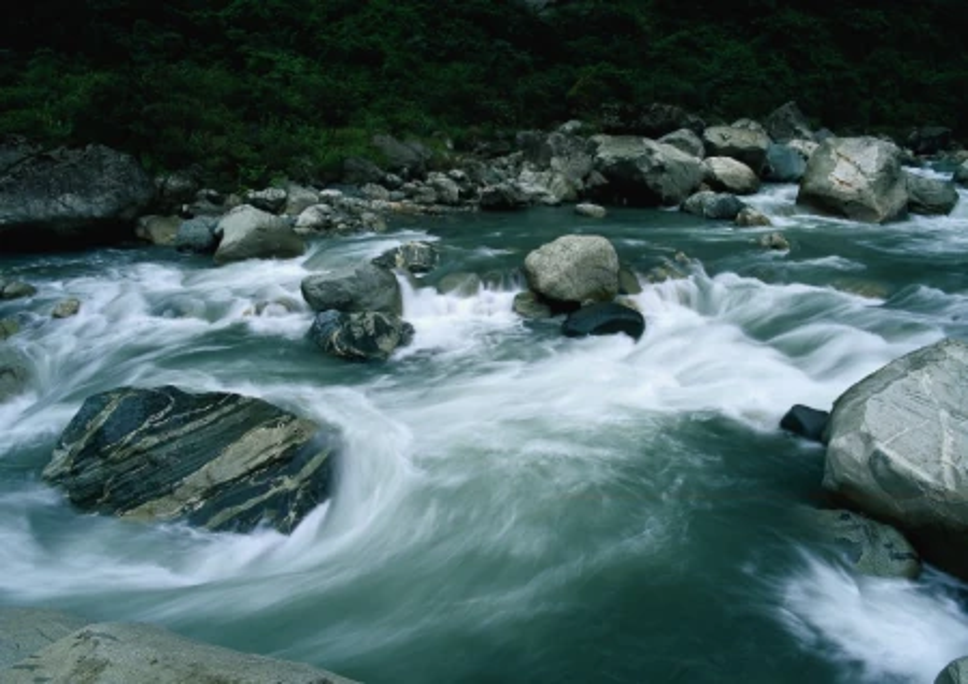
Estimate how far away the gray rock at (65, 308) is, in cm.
871.9
